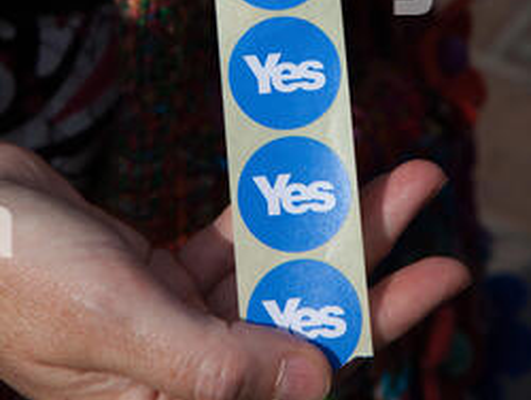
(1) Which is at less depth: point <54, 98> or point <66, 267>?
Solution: Point <66, 267>
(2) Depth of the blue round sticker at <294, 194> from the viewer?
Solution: 0.603 meters
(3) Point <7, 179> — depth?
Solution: 0.598 meters
